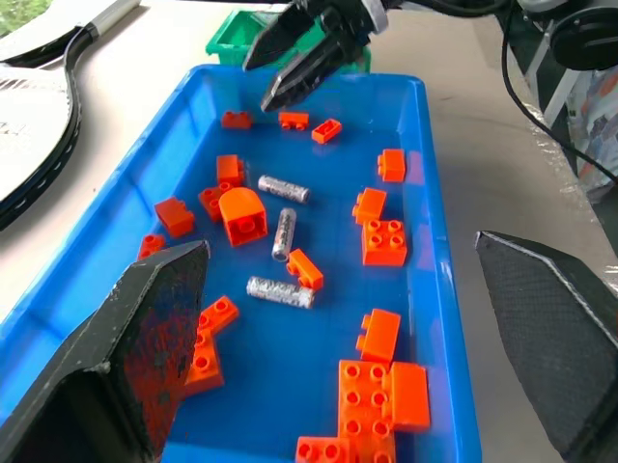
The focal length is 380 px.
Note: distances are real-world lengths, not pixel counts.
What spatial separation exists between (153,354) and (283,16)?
0.322 m

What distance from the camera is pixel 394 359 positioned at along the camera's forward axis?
0.228 m

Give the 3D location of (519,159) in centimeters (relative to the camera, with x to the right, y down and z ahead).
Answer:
(20.4, -7.4, 36.9)

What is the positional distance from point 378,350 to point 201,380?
100 mm

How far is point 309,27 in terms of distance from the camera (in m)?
0.324

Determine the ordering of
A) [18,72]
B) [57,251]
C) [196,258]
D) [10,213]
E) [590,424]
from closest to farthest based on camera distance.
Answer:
[590,424] → [196,258] → [57,251] → [10,213] → [18,72]

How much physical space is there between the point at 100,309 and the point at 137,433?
0.022 m

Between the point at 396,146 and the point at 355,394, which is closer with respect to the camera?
the point at 355,394

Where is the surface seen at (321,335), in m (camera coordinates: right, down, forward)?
(0.007, 0.064, 0.241)

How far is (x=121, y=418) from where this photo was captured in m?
0.060

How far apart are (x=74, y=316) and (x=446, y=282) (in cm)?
21.3

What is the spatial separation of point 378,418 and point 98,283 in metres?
0.185

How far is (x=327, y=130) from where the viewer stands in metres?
0.363

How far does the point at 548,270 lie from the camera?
7.1 cm

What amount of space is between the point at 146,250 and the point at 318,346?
14.0cm

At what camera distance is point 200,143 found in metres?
0.363

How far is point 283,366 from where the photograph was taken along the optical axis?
0.228 meters

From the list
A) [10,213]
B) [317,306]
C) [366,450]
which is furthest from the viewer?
[10,213]

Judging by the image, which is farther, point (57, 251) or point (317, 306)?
point (317, 306)

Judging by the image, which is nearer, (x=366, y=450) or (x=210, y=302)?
(x=366, y=450)

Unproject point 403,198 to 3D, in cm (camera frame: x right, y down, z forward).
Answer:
(7.8, -3.1, 32.0)

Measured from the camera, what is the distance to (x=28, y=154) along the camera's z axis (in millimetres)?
357

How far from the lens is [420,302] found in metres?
0.236
